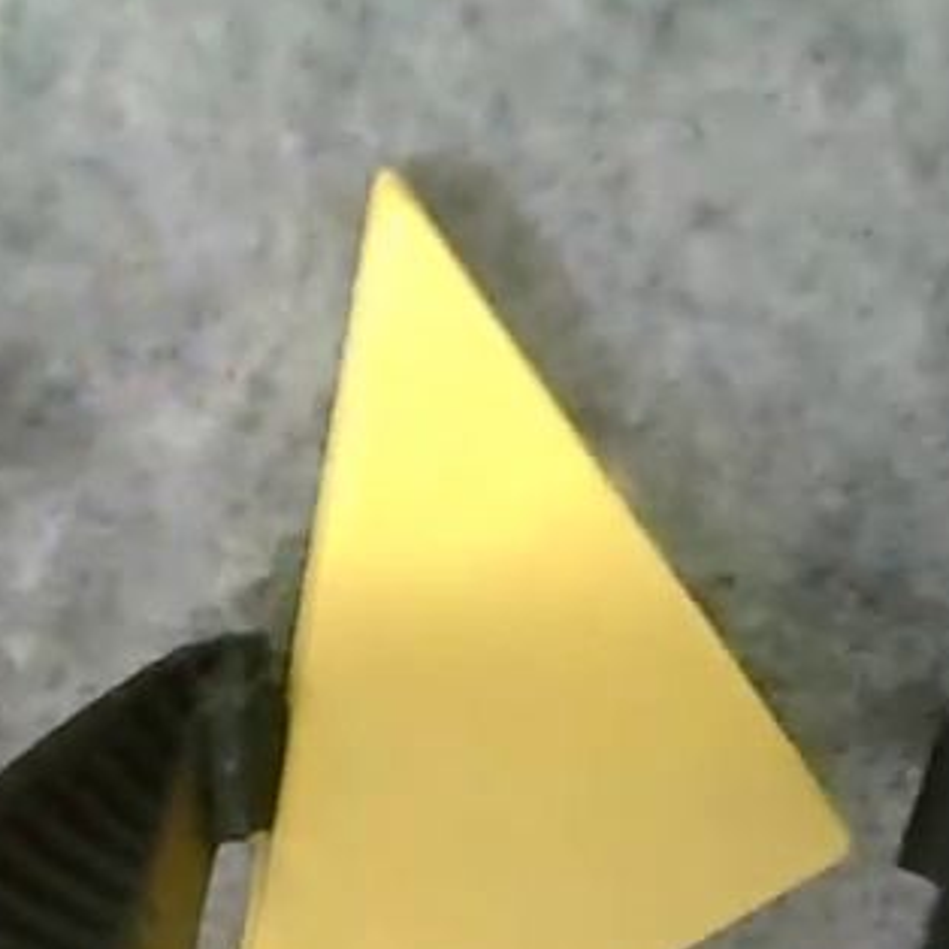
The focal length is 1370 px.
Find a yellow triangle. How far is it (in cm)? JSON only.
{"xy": [542, 787], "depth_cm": 10.9}
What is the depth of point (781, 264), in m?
0.10
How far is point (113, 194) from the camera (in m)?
0.09
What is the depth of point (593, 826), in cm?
11.1
